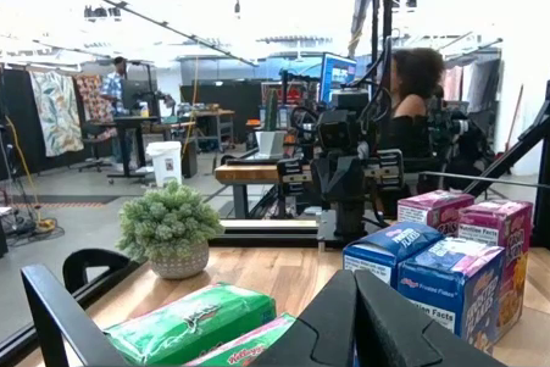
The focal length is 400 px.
Should a centred tool travel away from or towards the left side of the frame to grab the green box near (165, 338)?
=> towards
To slide the green box near (165, 338) toward the centre of the photo, which side of it should I push, right or left?
=> left
After spinning the image half a turn, is the potted plant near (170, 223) on the left-hand side?
=> no
Swinging the camera left or right would put the potted plant closer to the centre of view. Which is it?
=> left
